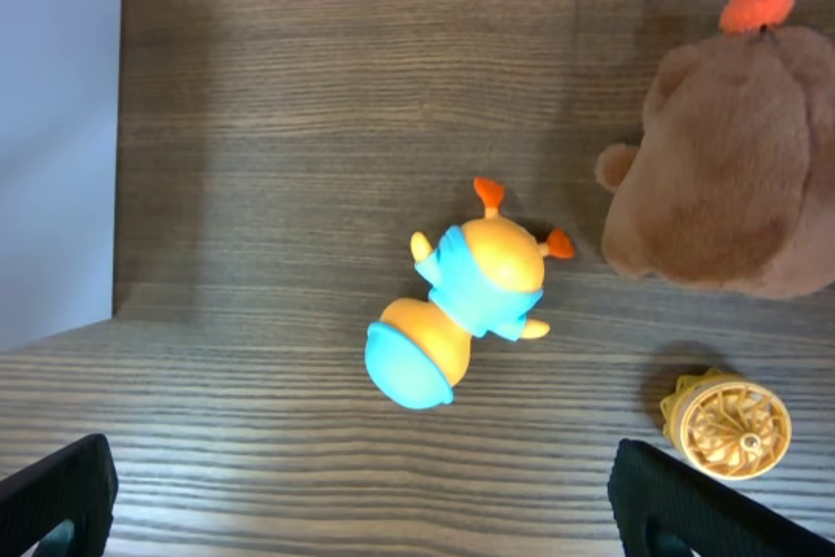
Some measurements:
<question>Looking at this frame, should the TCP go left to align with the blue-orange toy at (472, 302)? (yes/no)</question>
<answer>No</answer>
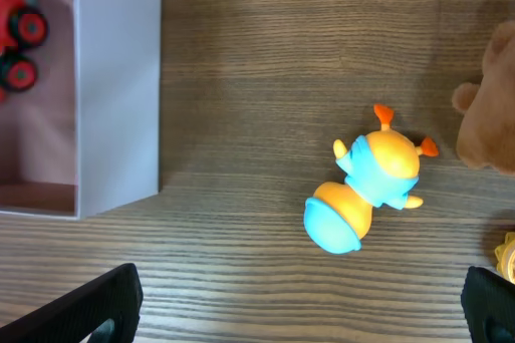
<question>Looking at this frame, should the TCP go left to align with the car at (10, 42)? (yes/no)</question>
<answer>Yes</answer>
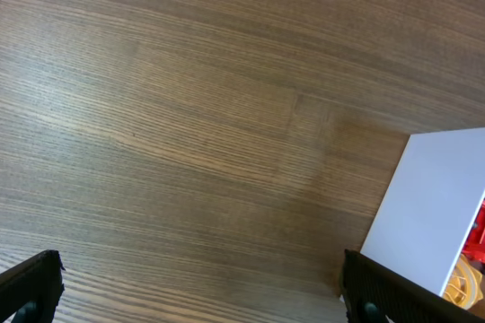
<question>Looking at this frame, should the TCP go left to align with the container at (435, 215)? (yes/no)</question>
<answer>No</answer>
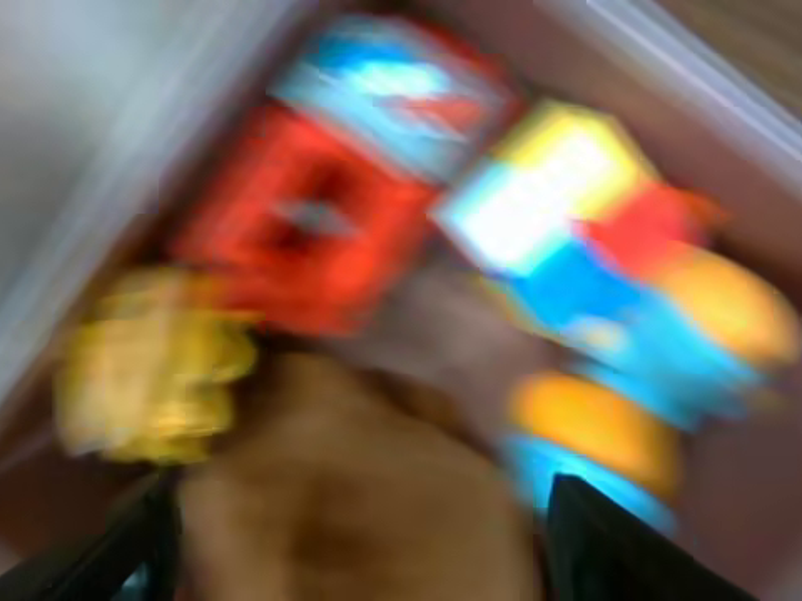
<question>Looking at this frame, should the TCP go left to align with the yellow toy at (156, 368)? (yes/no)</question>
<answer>Yes</answer>
